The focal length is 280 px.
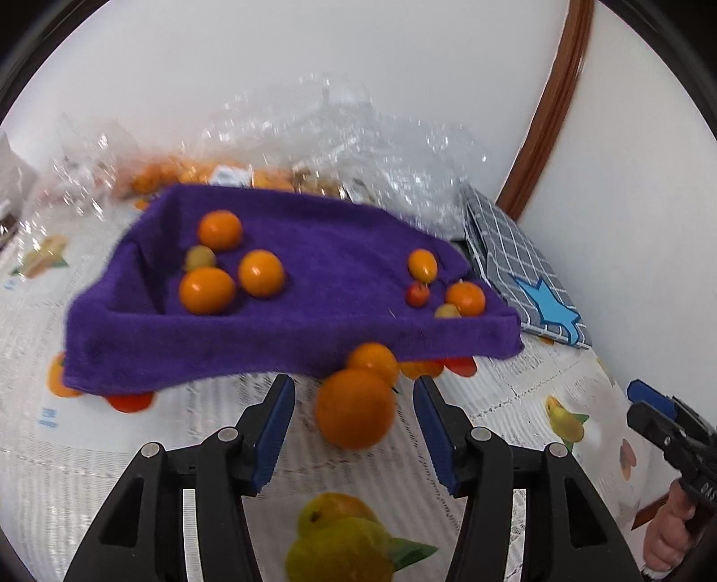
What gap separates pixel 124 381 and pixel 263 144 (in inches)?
14.21

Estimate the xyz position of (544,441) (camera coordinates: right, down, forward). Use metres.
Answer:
(0.166, 0.114, 0.179)

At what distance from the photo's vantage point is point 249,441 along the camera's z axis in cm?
7.1

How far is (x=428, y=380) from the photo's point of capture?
110 millimetres

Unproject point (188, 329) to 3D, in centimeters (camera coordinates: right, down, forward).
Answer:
(-8.4, 0.9, 12.1)

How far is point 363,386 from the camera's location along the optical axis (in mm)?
129

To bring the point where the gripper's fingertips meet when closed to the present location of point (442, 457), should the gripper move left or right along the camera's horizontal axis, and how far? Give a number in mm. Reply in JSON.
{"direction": "right", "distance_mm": 29}

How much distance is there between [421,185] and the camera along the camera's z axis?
368 millimetres

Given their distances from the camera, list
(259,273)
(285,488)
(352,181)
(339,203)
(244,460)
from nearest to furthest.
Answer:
(244,460) < (285,488) < (259,273) < (339,203) < (352,181)

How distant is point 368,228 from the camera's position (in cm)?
33.9

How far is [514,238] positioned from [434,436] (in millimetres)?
484

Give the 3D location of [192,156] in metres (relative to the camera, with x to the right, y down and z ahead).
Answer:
(-0.227, -0.218, 0.294)

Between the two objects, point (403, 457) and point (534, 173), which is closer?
point (403, 457)

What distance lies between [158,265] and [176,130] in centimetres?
32.2

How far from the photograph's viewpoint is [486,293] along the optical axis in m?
0.274

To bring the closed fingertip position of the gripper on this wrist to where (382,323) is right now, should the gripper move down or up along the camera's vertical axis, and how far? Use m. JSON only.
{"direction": "up", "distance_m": 0.027}

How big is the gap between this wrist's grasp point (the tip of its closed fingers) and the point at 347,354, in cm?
3.6

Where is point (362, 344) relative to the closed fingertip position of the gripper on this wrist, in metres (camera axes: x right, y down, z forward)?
(0.005, -0.014, 0.037)

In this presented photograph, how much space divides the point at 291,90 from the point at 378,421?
42.4 cm

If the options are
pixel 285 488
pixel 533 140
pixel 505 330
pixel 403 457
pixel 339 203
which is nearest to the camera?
pixel 285 488

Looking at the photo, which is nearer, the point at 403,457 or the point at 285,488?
the point at 285,488

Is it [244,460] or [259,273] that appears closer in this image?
[244,460]

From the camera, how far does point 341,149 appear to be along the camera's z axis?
0.360 meters

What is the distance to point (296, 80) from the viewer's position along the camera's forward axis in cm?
31.8

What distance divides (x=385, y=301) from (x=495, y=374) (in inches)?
4.94

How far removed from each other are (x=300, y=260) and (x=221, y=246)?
0.074 meters

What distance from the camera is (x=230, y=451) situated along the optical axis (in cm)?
6.6
